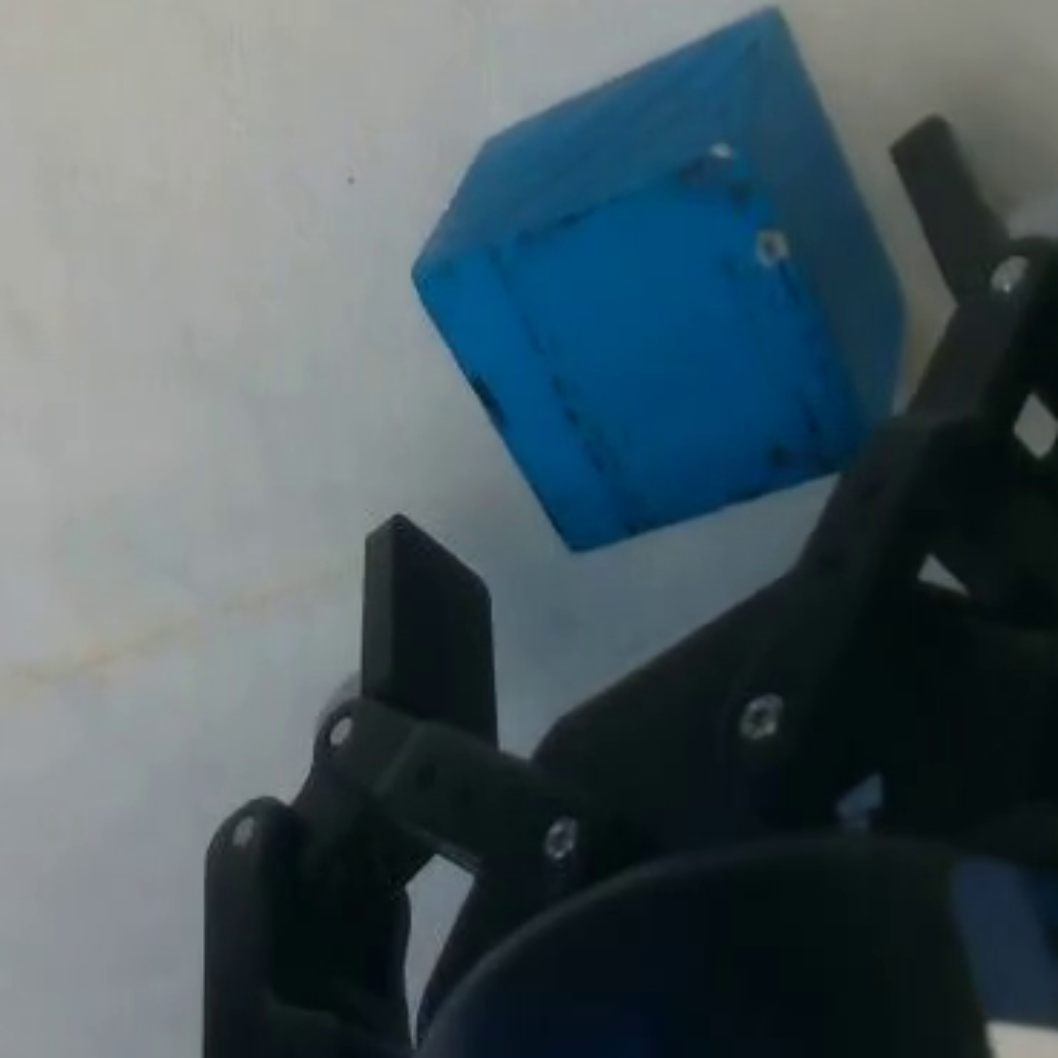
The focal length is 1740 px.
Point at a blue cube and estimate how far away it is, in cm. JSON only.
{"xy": [659, 288], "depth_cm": 22.5}
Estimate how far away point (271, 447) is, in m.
0.320
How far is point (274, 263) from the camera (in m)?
0.296
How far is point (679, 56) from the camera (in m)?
0.252
